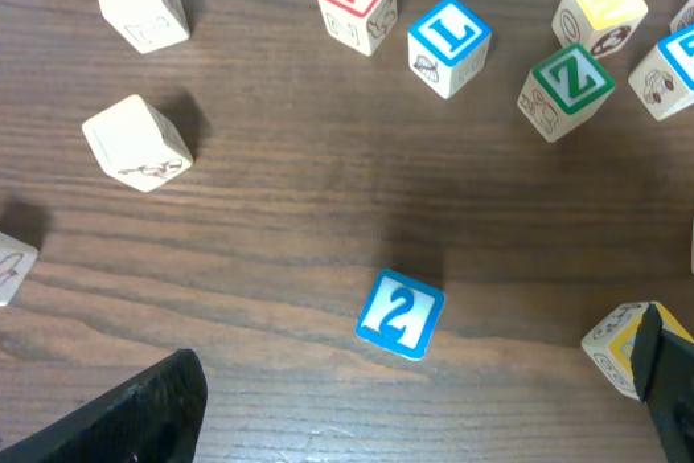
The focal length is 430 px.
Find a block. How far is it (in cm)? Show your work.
Pixel: (132, 138)
Opposite edges: (115, 106), (160, 185)
Size in pixels = √((160 − 115)² + (185 − 106)²) = 91 px
Physical size ≈ 4.1 cm
Depth = focal length × physical size ÷ size in pixels = 430 × 4.1 ÷ 91 = 19.4 cm
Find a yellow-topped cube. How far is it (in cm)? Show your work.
Pixel: (600, 13)
Opposite edges: (553, 22), (640, 22)
Size in pixels = 640 − 553 = 87 px
Physical size ≈ 4.4 cm
Depth = focal length × physical size ÷ size in pixels = 430 × 4.4 ÷ 87 = 21.7 cm
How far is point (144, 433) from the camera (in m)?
0.074
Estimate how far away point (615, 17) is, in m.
0.210
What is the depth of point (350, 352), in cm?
20.3
